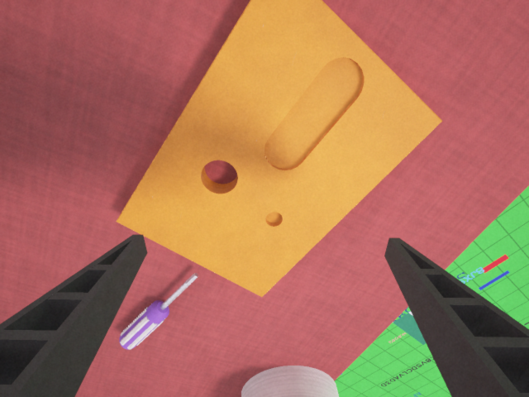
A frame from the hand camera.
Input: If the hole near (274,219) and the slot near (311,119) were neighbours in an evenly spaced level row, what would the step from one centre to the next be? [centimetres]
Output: 6.4 cm
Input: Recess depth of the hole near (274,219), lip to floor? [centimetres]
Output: 0.4 cm
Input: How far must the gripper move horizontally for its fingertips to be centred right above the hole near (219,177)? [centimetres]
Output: 2.5 cm
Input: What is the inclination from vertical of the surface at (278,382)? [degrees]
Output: 0 deg
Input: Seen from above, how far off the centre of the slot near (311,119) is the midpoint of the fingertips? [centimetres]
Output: 4.5 cm
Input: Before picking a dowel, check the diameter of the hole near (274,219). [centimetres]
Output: 1.1 cm
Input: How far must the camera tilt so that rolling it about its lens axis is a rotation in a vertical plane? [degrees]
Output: 62 deg
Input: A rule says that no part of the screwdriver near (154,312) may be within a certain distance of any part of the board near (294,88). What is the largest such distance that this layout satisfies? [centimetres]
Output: 1.3 cm
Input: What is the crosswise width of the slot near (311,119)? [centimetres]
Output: 2.4 cm
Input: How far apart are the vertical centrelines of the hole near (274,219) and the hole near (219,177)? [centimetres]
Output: 4.3 cm
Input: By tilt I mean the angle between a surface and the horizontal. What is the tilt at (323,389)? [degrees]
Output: 90 deg
